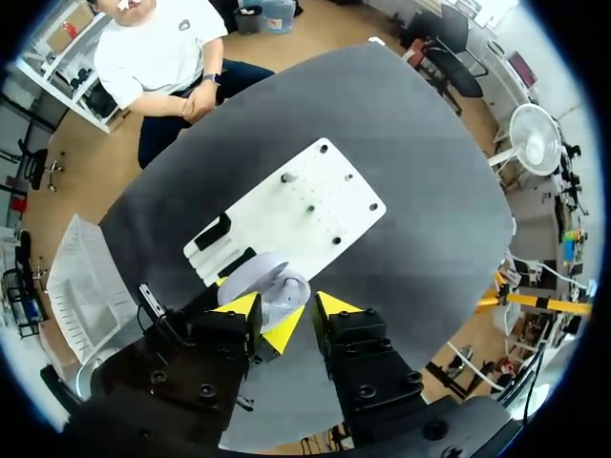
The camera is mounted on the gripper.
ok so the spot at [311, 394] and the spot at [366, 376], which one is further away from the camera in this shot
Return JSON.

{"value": "spot at [311, 394]"}

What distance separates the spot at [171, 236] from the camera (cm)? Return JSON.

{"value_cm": 29.9}

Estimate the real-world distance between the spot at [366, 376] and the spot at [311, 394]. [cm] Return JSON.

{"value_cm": 35.0}

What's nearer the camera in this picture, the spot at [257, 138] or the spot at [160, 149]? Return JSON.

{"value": "spot at [257, 138]"}

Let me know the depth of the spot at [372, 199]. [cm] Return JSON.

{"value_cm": 30.4}

